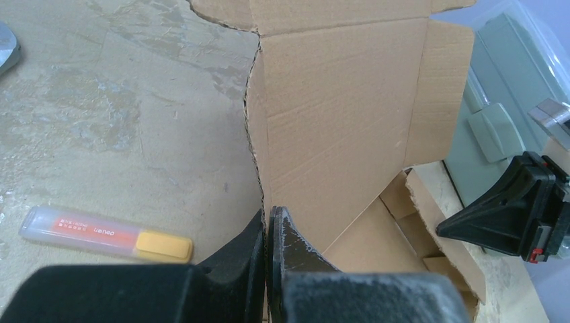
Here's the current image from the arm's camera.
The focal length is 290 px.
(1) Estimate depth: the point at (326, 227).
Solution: About 24.7 cm.
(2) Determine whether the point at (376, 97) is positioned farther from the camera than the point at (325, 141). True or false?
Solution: True.
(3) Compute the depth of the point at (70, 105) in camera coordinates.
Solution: It's 25.2 cm away.
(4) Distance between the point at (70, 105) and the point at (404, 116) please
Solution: Approximately 32.8 cm.
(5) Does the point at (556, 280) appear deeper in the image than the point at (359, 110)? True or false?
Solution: True.
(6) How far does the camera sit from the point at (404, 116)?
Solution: The camera is 31.8 cm from the point at (404, 116).
